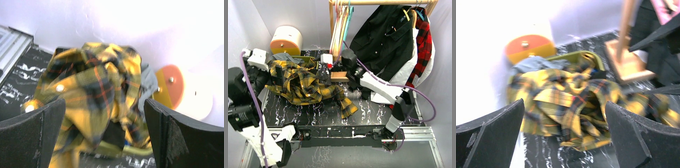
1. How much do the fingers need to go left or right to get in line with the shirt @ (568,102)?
right by 8 mm
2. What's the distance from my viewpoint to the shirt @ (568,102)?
341 mm
